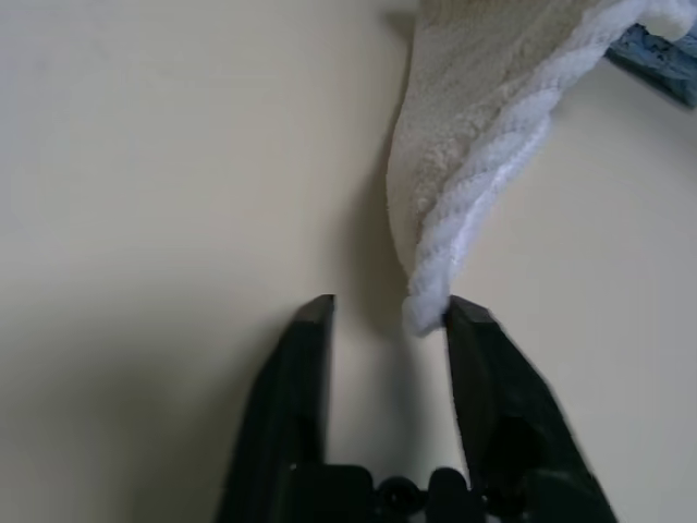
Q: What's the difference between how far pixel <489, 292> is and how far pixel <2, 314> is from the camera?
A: 49 mm.
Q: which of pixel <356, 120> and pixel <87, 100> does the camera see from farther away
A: Pixel <356, 120>.
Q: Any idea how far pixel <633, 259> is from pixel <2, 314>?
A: 229 mm.
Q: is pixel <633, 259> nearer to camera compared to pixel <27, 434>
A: No.
